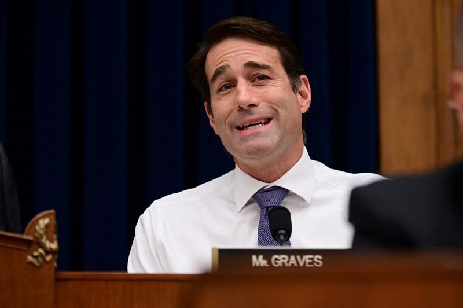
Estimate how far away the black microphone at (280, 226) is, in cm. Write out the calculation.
Edge pixels: (278, 206), (282, 246)
Real size parallel to the image plane ≈ 6.3 cm
Size in the image = sqrt((282 - 278)^2 + (246 - 206)^2) = 40 px
Focal length ≈ 2830 px
Depth = focal length * real size / size in the image = 2830 * 6.3 / 40 = 445.7 cm
